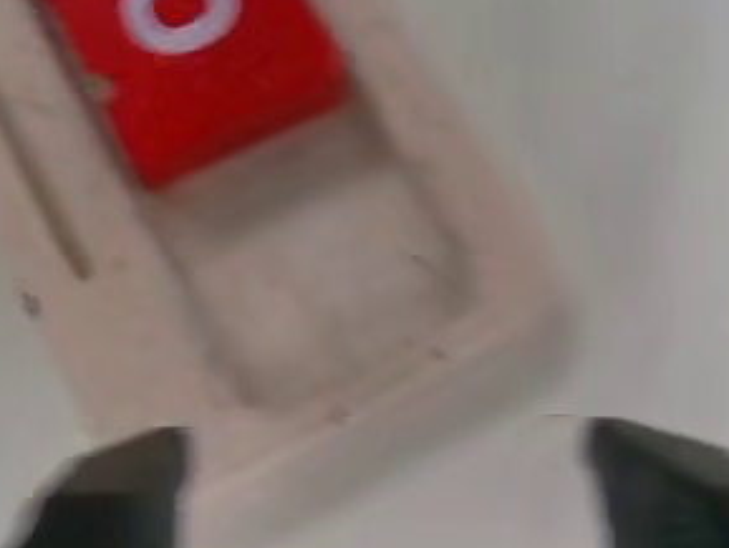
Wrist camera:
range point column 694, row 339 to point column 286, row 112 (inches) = 2.7
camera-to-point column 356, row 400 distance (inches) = 5.5
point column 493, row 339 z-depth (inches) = 5.6
